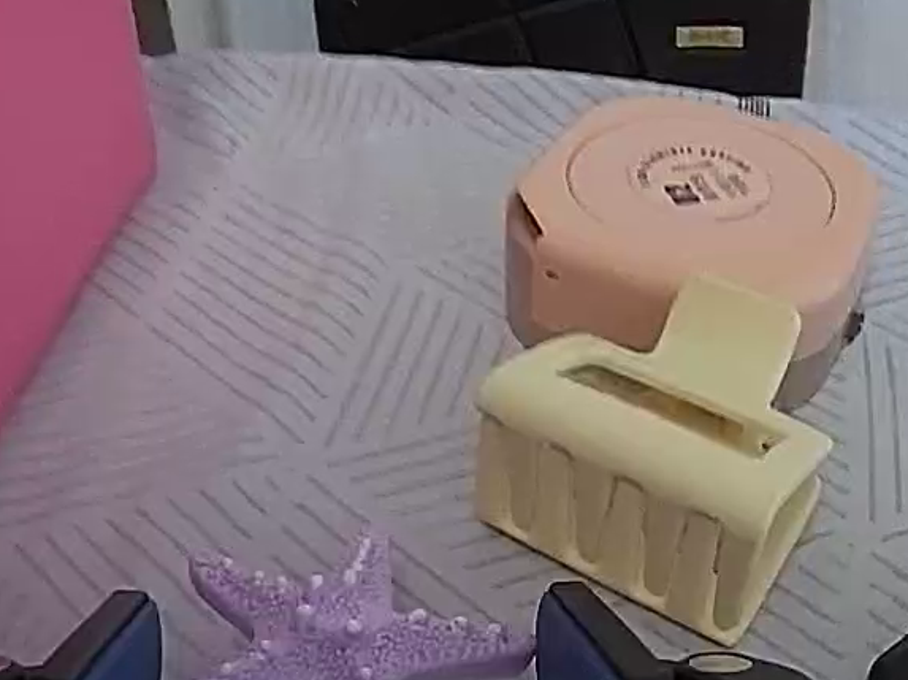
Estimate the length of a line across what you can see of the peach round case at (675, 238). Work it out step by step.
Real size ≈ 7.3 cm
Edges: (508, 197), (862, 284)
Size in the image = √((862 - 508)² + (284 - 197)²) = 365 px
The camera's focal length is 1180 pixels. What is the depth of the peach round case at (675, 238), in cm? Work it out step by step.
Depth = focal length × real size / size in the image = 1180 × 7.3 / 365 = 23.6 cm
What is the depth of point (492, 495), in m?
0.198
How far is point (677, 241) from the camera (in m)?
0.220
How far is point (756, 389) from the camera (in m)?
0.190
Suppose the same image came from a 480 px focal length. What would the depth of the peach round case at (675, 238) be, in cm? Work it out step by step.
Depth = focal length × real size / size in the image = 480 × 7.3 / 365 = 9.6 cm
